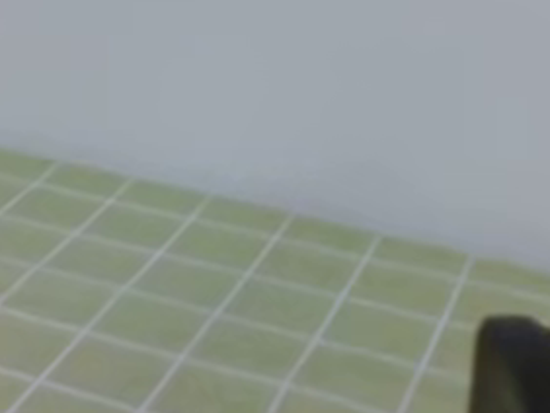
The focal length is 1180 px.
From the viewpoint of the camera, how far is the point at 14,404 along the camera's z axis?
0.477 m

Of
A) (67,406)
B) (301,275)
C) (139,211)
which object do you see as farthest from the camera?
(139,211)

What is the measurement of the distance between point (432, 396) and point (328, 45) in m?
0.189

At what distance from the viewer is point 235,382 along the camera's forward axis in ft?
1.635

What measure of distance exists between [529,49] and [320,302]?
152 millimetres

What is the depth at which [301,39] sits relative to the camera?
23.58 inches

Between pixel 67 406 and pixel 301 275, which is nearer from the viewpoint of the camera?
pixel 67 406

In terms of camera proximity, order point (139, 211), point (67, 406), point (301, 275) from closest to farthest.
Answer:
1. point (67, 406)
2. point (301, 275)
3. point (139, 211)

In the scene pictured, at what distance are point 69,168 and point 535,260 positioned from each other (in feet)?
0.850

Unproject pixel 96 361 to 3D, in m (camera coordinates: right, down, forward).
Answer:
(-0.076, 0.066, 0.505)

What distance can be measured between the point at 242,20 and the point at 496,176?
0.149 meters

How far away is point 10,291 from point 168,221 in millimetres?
103

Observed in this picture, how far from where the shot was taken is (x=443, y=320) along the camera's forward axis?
0.551 meters

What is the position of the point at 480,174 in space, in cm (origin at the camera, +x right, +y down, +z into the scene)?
(10.1, -1.6, 59.7)

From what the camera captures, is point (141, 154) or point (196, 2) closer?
point (196, 2)

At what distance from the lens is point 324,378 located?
1.657 ft

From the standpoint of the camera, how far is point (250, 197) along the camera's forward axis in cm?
64.8

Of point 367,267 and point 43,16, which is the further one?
point 43,16

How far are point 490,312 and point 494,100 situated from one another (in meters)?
0.102

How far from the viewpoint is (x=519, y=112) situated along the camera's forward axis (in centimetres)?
57.6

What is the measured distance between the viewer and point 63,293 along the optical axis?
55.2 cm

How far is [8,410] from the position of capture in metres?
0.473

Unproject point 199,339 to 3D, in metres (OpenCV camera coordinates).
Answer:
(-0.033, 0.059, 0.525)
